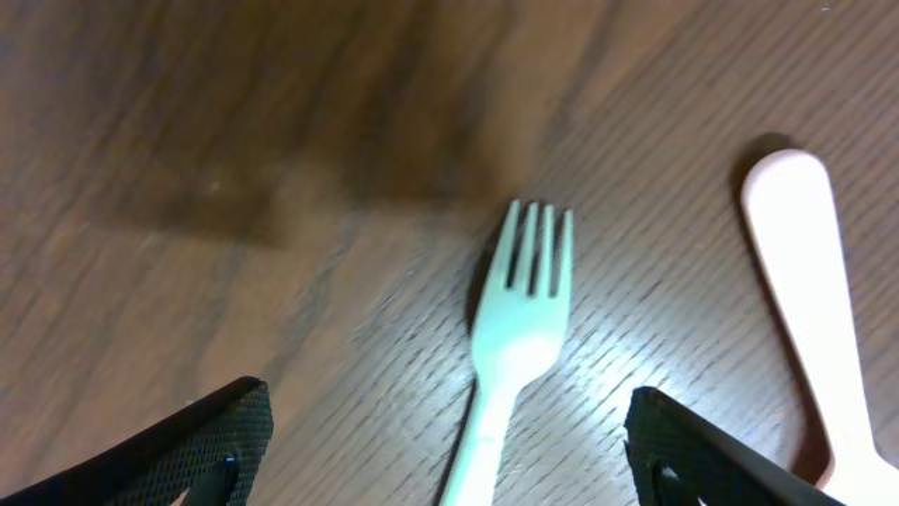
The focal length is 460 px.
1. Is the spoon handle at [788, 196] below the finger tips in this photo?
no
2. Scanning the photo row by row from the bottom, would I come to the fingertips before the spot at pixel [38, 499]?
no
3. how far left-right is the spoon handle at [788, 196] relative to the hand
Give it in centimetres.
9.4 centimetres right
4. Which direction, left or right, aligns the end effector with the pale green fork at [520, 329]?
right
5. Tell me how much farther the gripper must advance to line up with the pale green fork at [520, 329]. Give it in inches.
approx. 1.3 inches
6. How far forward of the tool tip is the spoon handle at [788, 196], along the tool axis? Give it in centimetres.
approx. 4.8 centimetres
